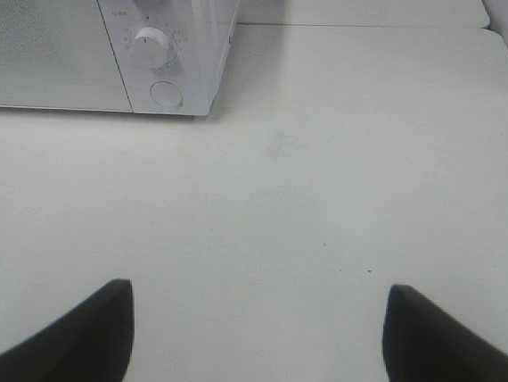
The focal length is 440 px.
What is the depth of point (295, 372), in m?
0.35
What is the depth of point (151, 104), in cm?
52.3
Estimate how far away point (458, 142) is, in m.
0.51
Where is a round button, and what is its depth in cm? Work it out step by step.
Location: (167, 95)
Edge pixels: (151, 94), (181, 94)
Apparent size = 181 - 151 = 30 px
True size ~ 3.5 cm
Distance from the camera = focal length * true size / apparent size = 440 * 3.5 / 30 = 51.3 cm
